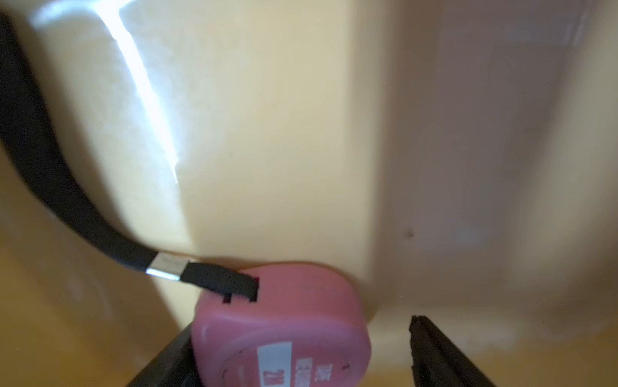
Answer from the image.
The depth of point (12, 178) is 6.2 cm.
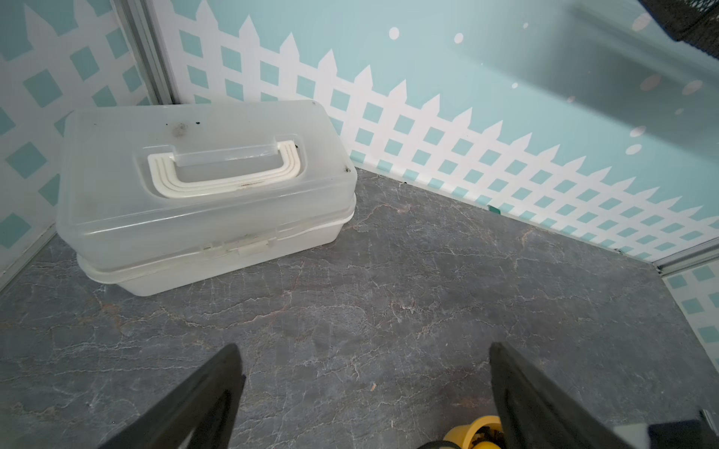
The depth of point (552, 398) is 6.2 cm.
